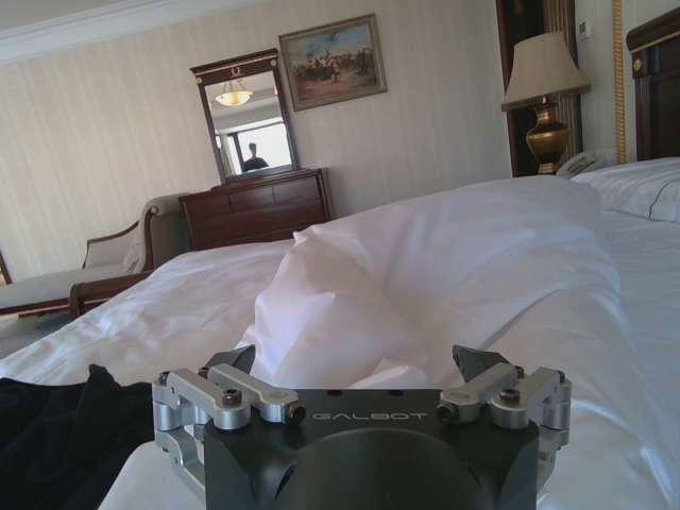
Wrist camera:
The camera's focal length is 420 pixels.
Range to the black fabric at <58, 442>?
0.44 m
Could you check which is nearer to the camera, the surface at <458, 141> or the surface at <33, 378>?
The surface at <33, 378>
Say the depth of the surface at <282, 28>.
3.42 m
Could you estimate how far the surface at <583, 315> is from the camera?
0.42 m
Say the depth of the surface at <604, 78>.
2.04 m
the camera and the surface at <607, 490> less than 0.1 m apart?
No
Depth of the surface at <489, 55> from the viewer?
3.37 m
